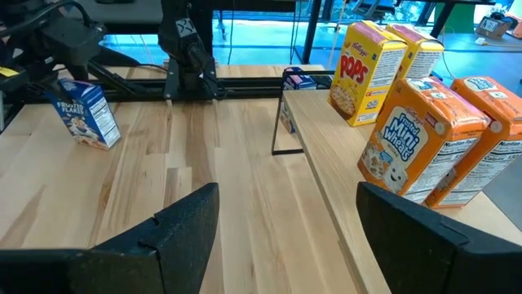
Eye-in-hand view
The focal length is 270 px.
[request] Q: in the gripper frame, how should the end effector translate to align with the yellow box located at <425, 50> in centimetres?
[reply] right by 18.3cm / up by 5.3cm
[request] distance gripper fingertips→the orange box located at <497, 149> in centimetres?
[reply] 22.2cm
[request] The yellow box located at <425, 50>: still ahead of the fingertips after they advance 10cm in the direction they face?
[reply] yep
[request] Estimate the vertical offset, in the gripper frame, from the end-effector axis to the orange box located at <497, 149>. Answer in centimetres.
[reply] down by 2.6cm
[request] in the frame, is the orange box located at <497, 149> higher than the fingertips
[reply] yep
